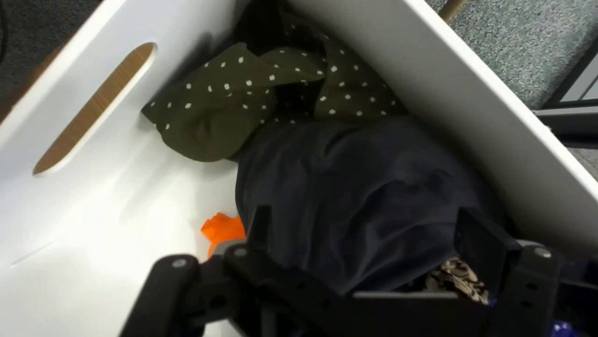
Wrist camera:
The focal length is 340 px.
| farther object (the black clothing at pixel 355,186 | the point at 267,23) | The point at 267,23 |
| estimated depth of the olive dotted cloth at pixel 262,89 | 23 centimeters |
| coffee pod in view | False |
